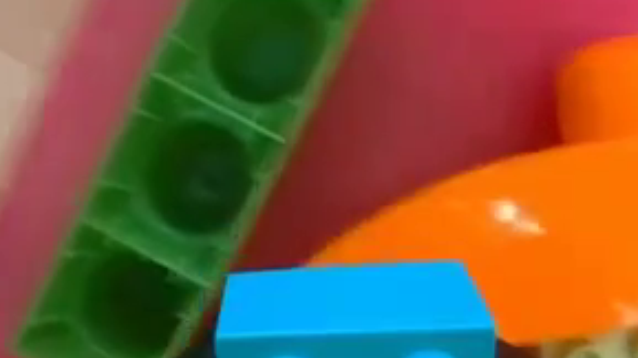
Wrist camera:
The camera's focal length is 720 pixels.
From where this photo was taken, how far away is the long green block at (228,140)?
~5.9 in.
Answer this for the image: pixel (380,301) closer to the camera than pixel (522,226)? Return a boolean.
True
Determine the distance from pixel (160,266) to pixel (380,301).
~2.8 in.
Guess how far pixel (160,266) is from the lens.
~5.7 in.
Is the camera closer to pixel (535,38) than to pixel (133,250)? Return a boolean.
False
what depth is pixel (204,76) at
~5.8 in.
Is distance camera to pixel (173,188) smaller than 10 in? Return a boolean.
True
